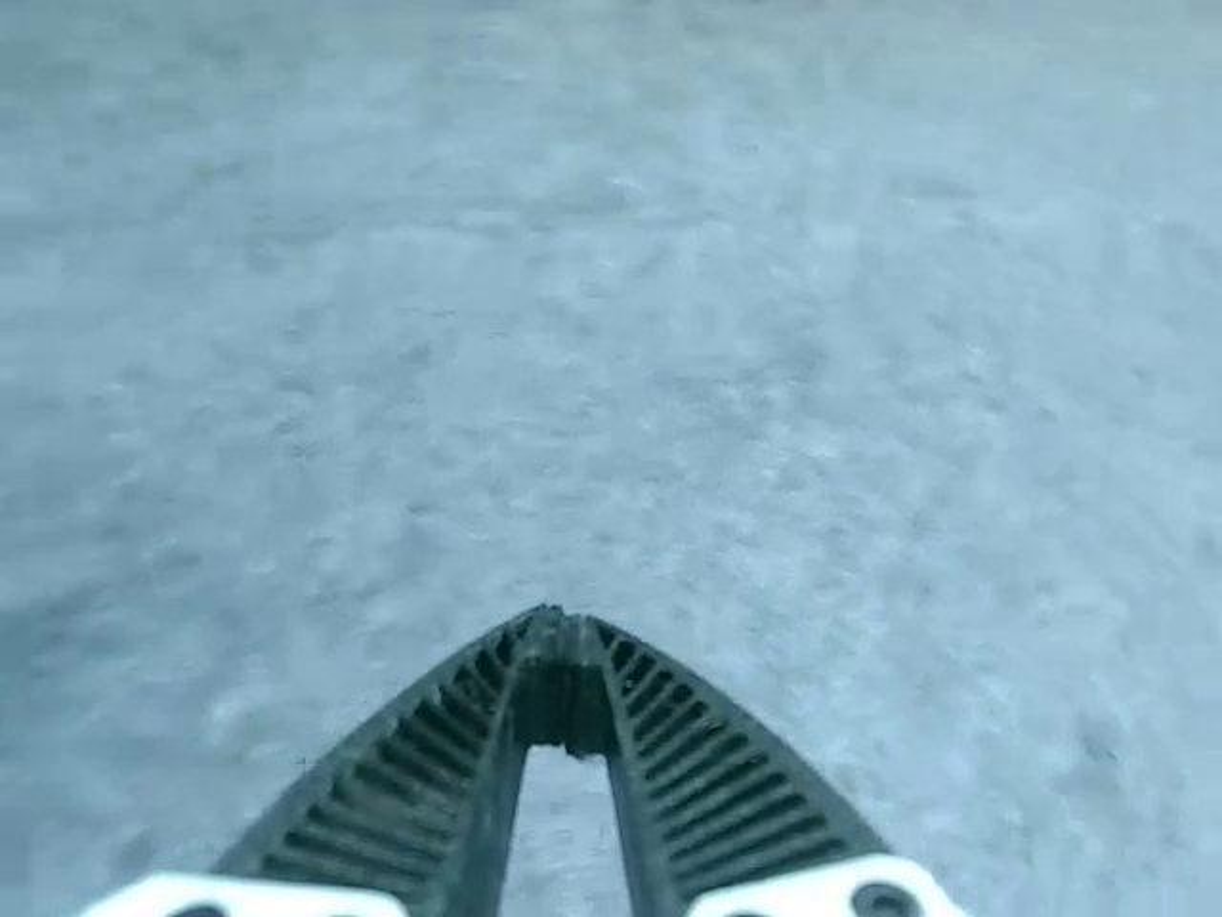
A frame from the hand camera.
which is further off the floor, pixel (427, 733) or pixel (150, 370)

pixel (427, 733)

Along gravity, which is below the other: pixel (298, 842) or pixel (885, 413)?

pixel (885, 413)

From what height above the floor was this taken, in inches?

8.6 inches

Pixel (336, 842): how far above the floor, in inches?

5.0 inches

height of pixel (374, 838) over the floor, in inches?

5.0 inches

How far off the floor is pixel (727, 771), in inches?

5.1 inches

